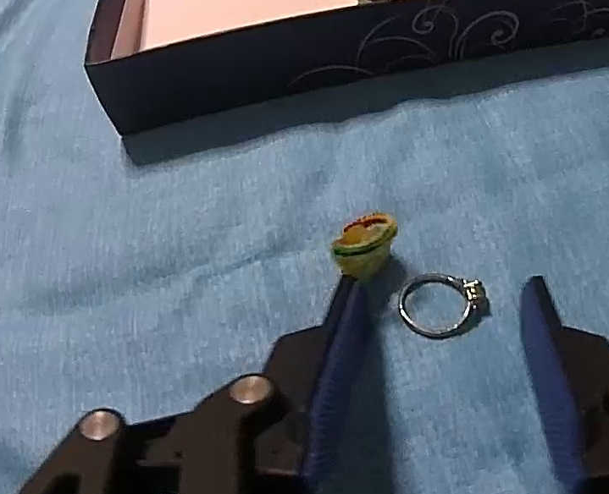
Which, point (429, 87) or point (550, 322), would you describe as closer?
point (550, 322)

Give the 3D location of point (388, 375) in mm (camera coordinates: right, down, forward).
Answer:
(19, 31, 122)

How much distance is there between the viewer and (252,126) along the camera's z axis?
0.17 m

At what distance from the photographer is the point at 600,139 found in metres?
0.15

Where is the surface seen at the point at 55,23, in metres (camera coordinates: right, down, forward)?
(-0.135, -0.104, 0.228)

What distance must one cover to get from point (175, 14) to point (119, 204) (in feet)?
0.34

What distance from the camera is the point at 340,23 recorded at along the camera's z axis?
15.3 centimetres

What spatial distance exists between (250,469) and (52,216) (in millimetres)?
126

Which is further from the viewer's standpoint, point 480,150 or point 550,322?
point 480,150

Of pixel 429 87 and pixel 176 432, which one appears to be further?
pixel 429 87

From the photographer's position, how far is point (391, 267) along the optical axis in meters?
0.14

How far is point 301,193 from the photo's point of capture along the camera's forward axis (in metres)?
0.15

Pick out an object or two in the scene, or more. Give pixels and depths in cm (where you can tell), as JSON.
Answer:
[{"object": "silver ring", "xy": [443, 305]}, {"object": "dark blue tray", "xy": [439, 54], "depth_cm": 17.0}, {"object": "blanket", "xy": [100, 249], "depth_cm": 15.3}, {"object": "yellow-green ring", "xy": [364, 249]}]

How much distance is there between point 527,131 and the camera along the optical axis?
15.4cm

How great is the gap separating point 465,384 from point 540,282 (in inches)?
1.21

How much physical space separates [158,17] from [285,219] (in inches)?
5.14

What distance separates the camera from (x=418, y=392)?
0.12m

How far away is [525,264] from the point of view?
0.429 ft
